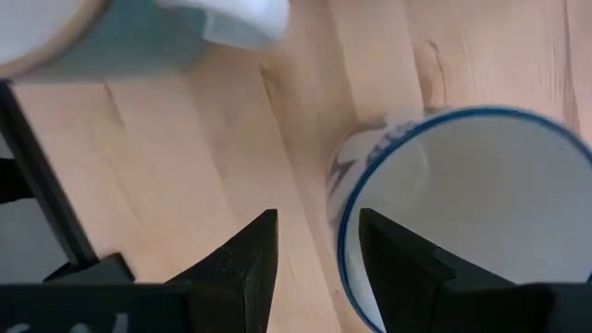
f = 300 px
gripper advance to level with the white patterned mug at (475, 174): 8.3 centimeters
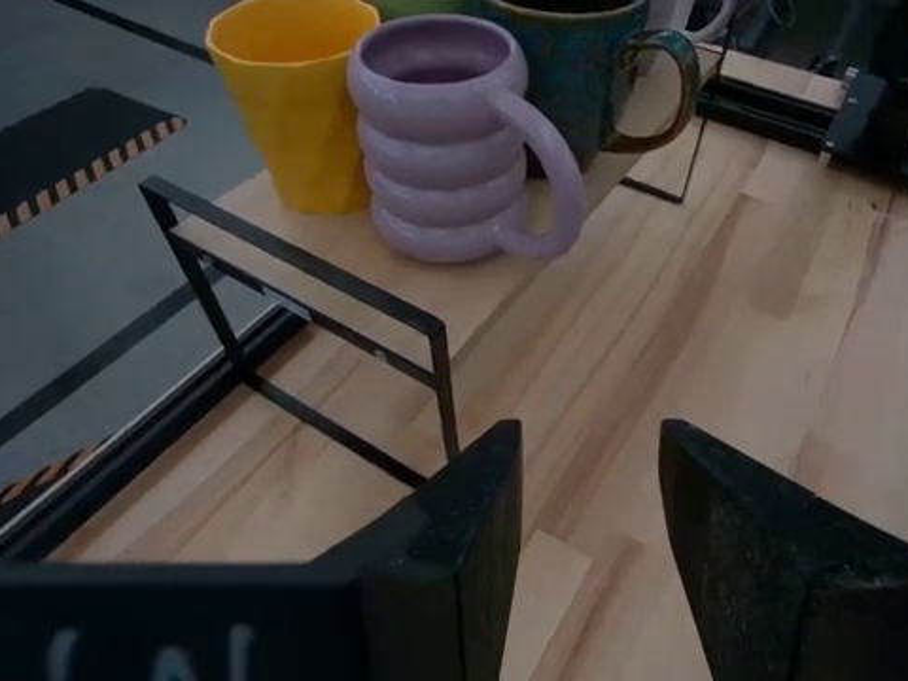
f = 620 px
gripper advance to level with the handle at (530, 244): 21.7 centimeters
